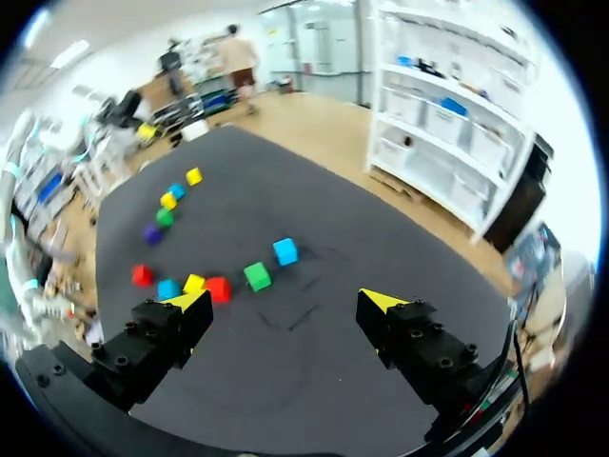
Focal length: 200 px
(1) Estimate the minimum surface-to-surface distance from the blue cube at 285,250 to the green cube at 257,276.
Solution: 1.1in
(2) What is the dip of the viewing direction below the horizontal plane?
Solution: 51°
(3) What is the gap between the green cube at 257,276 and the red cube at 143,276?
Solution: 8.1in
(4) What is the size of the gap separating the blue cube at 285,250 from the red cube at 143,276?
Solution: 10.1in
